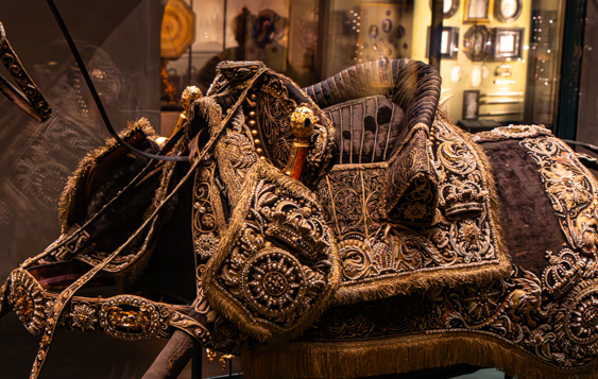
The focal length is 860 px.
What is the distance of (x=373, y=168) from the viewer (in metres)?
2.78

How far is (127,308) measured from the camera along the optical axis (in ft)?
7.66

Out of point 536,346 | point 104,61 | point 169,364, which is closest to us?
point 169,364

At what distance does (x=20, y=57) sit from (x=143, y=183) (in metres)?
0.74

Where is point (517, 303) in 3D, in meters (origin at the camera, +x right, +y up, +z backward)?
(0.66, -0.34, -2.64)

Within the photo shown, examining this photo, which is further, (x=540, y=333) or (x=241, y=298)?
(x=540, y=333)

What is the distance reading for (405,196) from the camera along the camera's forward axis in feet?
8.31

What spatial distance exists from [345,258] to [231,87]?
62 centimetres

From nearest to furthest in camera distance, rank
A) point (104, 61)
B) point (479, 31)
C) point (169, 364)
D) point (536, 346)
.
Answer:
point (169, 364), point (536, 346), point (104, 61), point (479, 31)

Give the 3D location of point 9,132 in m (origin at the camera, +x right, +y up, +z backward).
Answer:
(-1.06, 0.21, -3.09)

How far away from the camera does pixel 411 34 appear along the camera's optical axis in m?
3.66

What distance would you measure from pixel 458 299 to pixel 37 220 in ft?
5.23

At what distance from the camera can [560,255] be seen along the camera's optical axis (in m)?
2.73

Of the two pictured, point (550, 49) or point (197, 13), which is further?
point (550, 49)

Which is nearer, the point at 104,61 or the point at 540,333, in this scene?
the point at 540,333

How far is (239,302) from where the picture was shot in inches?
87.3

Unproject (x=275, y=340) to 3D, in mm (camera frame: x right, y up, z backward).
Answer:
(-62, -399, -2273)

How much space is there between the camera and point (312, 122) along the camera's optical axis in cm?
229

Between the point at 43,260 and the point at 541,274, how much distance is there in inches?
60.2

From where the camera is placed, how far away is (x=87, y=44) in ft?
10.2

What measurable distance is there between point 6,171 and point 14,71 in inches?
43.4

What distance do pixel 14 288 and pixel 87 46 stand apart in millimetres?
1046

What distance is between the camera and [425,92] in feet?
9.18
